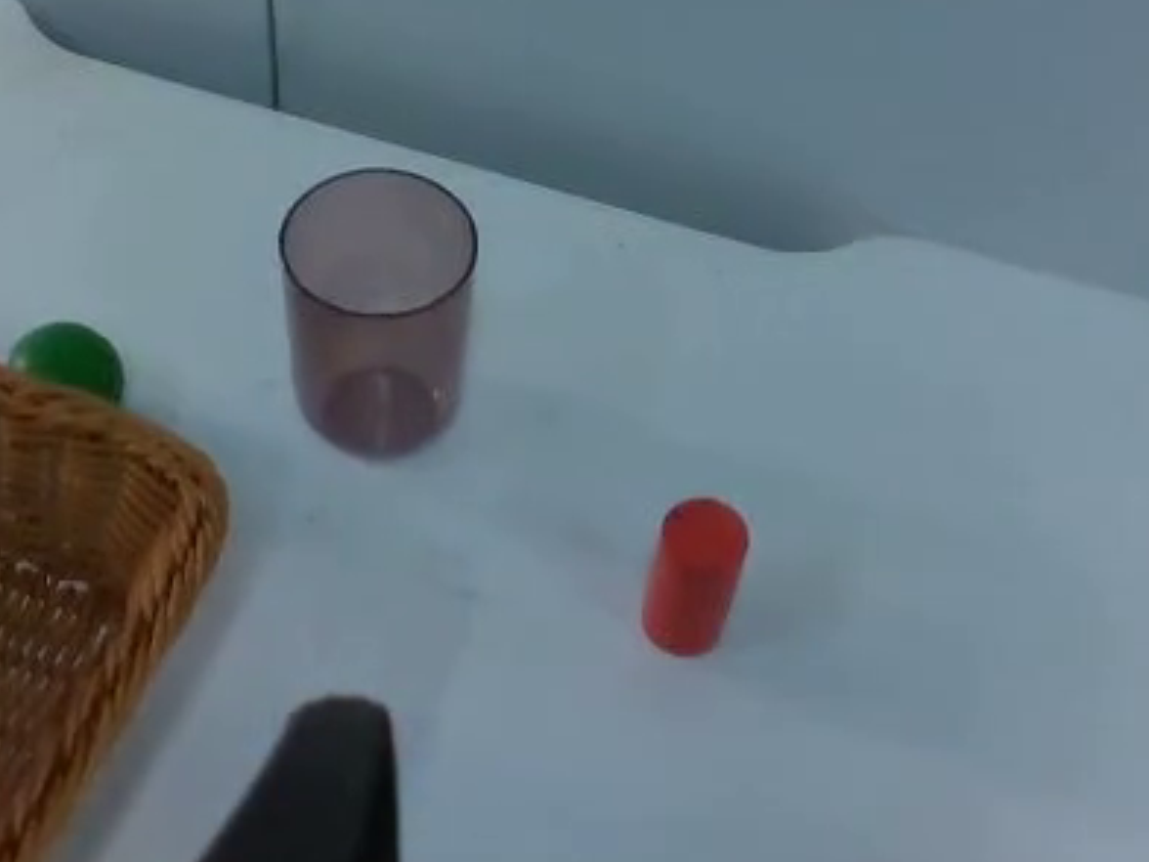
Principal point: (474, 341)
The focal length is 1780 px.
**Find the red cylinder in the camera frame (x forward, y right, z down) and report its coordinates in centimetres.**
[59.2, 7.6, 6.8]

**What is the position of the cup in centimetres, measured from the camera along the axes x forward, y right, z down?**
[65.6, -3.6, -3.8]

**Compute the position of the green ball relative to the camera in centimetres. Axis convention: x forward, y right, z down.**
[65.8, -14.8, 0.6]

